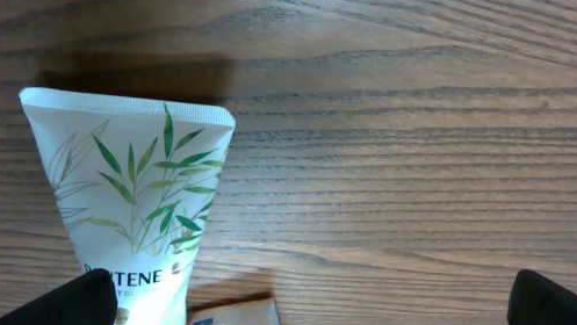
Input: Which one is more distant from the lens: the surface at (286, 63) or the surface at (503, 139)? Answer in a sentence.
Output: That's the surface at (503, 139).
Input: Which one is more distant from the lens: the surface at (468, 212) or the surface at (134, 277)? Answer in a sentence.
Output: That's the surface at (468, 212).
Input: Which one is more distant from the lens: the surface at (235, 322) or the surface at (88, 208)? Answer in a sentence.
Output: That's the surface at (235, 322).
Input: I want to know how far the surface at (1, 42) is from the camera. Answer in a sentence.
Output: The depth is 14 centimetres.
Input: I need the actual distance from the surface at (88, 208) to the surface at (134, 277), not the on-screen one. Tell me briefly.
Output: Around 3 centimetres.
